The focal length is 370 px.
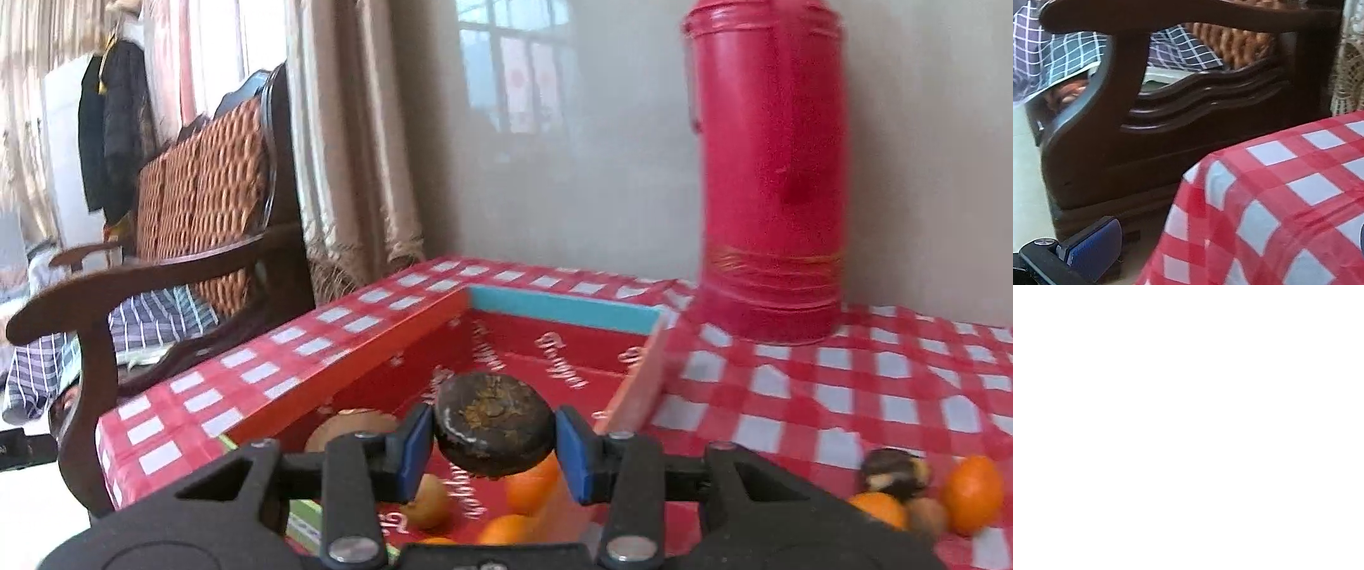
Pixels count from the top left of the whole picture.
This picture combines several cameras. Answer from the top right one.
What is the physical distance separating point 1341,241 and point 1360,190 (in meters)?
0.06

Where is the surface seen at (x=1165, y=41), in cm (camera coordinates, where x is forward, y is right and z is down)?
(96.5, -6.6, -27.2)

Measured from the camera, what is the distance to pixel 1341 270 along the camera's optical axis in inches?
7.68

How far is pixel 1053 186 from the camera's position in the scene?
58.5cm

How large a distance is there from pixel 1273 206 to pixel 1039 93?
55.8 cm

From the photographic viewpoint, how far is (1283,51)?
2.348 feet

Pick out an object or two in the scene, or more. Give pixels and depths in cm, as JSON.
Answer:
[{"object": "dark wooden sofa", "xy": [1193, 13], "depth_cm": 53.6}]

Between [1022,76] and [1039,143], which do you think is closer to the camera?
[1039,143]

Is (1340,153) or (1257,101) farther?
(1257,101)

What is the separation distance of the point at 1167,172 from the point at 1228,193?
394 mm

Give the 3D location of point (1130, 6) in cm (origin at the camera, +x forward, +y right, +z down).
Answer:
(48.6, -8.5, -18.9)

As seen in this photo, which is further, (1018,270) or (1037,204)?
(1037,204)

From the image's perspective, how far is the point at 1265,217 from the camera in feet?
0.80

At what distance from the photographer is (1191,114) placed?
2.145 ft

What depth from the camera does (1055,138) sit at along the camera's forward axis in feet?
1.83

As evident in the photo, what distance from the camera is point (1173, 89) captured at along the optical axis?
0.66 metres

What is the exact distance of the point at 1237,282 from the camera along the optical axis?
276 millimetres
